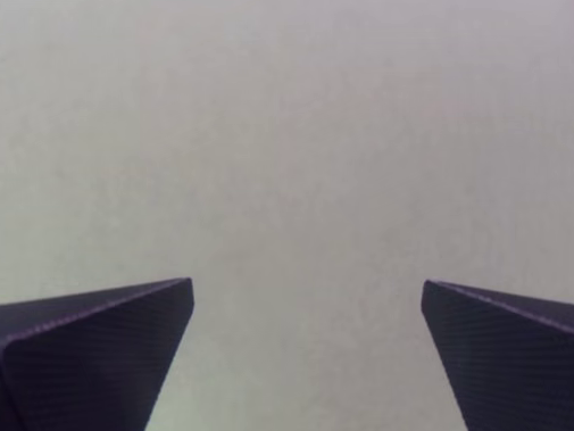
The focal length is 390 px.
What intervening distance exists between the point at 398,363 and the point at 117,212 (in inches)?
7.89

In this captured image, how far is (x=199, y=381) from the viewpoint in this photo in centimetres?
21.4

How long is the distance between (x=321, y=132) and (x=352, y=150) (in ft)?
0.076

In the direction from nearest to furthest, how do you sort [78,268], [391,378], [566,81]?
[78,268]
[391,378]
[566,81]

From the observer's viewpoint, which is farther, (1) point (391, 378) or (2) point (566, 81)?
(2) point (566, 81)

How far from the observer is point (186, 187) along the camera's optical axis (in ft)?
0.707

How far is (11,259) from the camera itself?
0.189 metres

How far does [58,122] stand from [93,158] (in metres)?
0.033

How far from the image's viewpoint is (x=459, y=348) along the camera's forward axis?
0.287ft

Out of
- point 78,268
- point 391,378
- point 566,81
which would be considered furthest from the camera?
point 566,81

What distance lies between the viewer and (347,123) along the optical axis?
0.239m

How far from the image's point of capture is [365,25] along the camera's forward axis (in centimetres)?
24.5

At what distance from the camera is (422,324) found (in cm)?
24.9

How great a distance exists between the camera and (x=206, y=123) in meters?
0.219

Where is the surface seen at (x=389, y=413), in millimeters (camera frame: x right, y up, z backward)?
(69, -139, -242)

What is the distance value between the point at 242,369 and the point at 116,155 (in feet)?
0.471

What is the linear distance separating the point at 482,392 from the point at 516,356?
0.017m

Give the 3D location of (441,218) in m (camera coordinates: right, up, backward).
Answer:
(0.106, -0.003, -0.254)

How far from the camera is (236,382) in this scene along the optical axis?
21.9 cm

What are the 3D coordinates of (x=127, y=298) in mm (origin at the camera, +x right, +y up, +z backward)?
(-33, -18, -77)

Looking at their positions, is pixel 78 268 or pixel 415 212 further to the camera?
pixel 415 212

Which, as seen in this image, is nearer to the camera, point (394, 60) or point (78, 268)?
point (78, 268)

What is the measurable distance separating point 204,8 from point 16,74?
0.128 m
